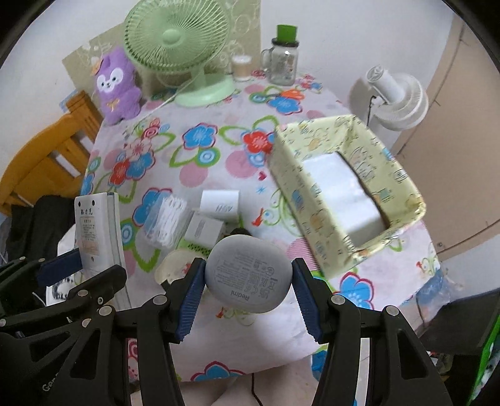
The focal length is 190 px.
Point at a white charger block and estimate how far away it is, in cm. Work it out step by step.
Position in the image: (219, 205)
Opposite edges: (200, 205), (238, 206)
Apparent size = √((238 - 200)² + (206 - 205)²) = 38 px
Actual size ≈ 5.7 cm
Distance = focal length × actual size / apparent size = 190 × 5.7 / 38 = 28.5 cm
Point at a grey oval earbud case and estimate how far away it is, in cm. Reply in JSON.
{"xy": [248, 273], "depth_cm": 10.5}
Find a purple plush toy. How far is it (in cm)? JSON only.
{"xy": [117, 84], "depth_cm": 33.1}
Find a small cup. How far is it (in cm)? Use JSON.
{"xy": [242, 67], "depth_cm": 43.0}
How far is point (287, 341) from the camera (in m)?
0.215
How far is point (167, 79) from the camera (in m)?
0.455
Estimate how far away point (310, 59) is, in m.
0.501
